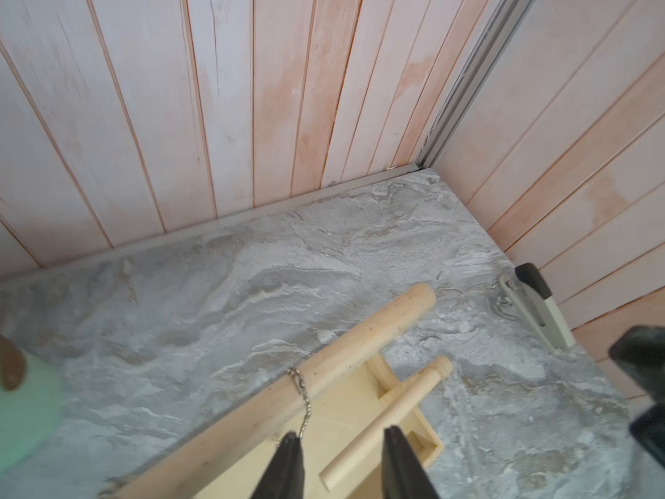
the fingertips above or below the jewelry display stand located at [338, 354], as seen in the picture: below
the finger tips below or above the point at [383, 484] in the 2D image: above
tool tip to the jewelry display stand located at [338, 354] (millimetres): 62
